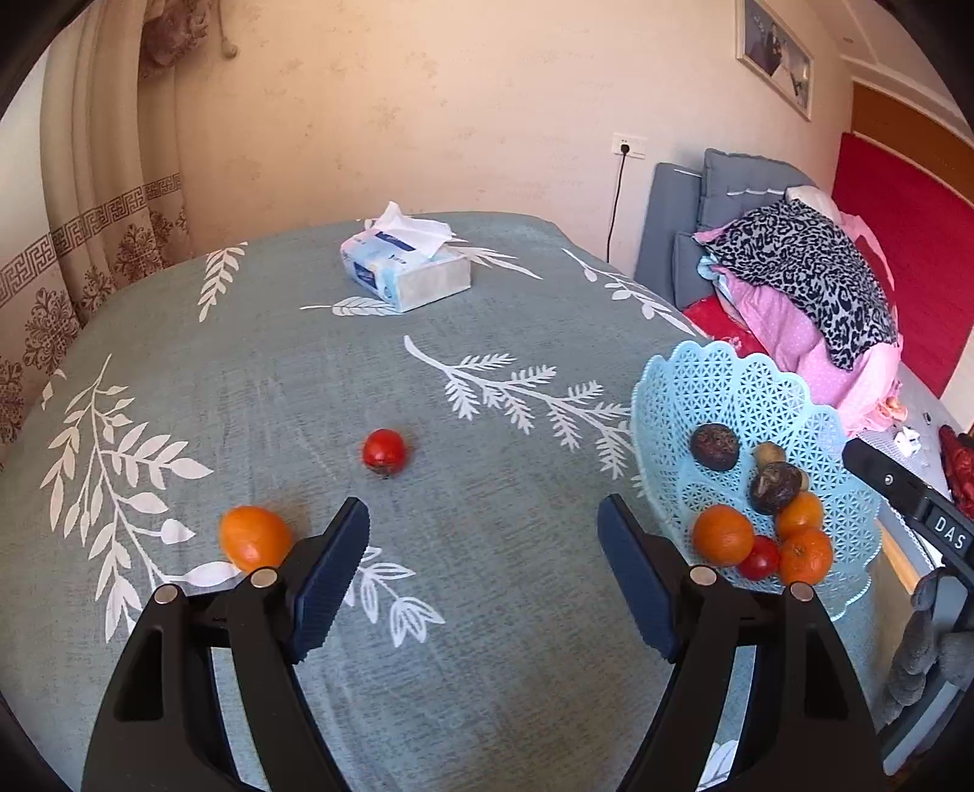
Q: Suppose two copies of the orange @ x=254, y=537 slid sideways at the same speed in opposite directions. Which way, left or right, is the one that exits the photo first going?
(A) left
(B) right
A: (A)
Q: To get the orange @ x=254, y=537 more centred, should the arm rotate the camera a bit right?
(A) yes
(B) no
A: (B)
Q: Suppose the arm on whichever side of the frame is closer handles the basket @ x=719, y=378. Is that the left-side arm?
(A) no
(B) yes
A: (A)
